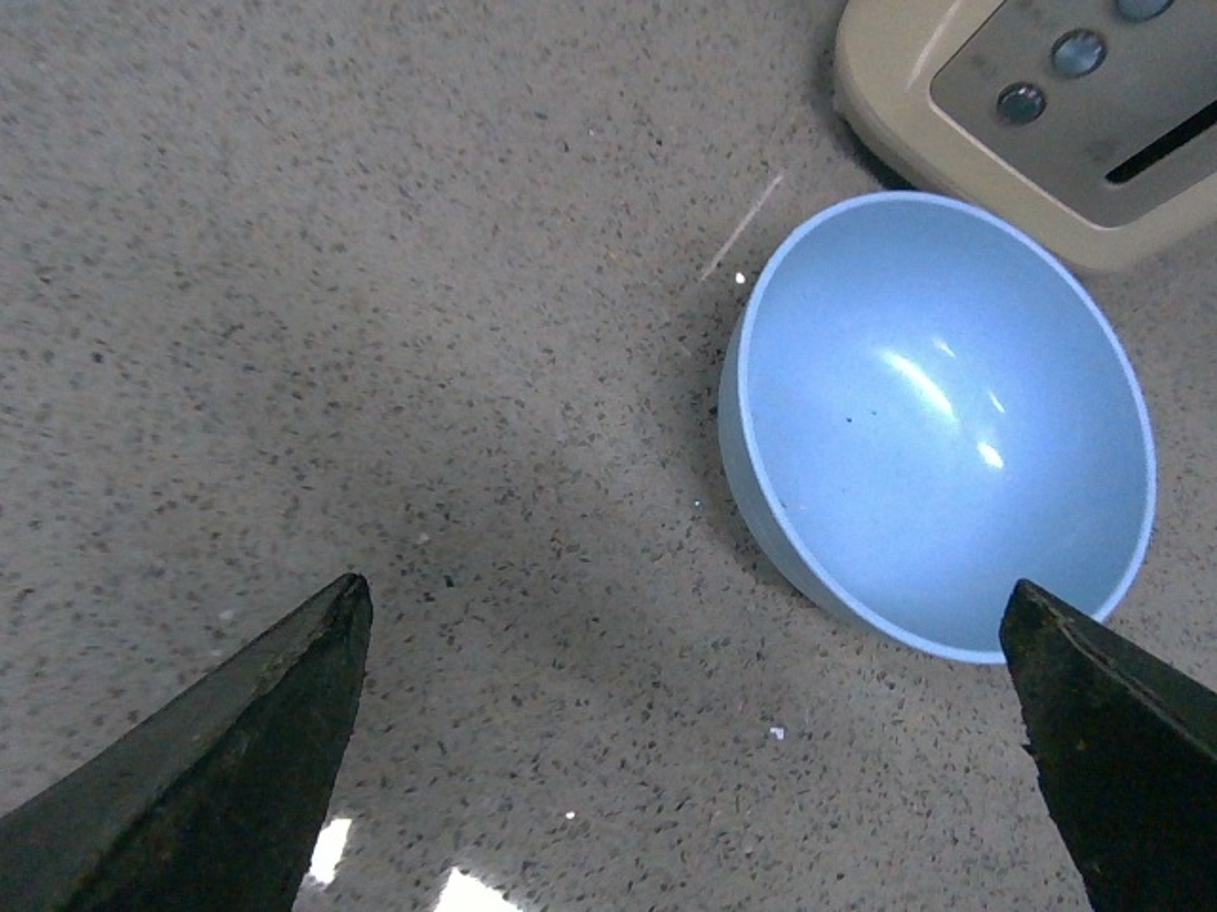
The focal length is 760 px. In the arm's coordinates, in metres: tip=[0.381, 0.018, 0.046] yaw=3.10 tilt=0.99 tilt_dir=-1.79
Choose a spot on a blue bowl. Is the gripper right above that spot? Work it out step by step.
Blue bowl: pixel (936, 436)
Where the gripper would land: (513, 725)
Error right in the picture ≈ 0.139 m
Error up in the picture ≈ 0.102 m
Picture right, in the arm's axes = (cos(yaw), sin(yaw)) = (cos(3.10), sin(3.10)) = (-0.999, 0.042)
Picture up, in the arm's axes = (-sin(yaw), cos(yaw)) = (-0.042, -0.999)
Move = error right × picture right + error up × picture up = 0.139 × (-0.999, 0.042) + 0.102 × (-0.042, -0.999) = (-0.143, -0.096) m
New position = tip + move = (0.381, 0.018) + (-0.143, -0.096) = (0.238, -0.078) m
Length of the move = √((-0.143)² + (-0.096)²) = 0.172 m
Lined up (within 0.02 m)? 0.172 ≥ 0.02, so no
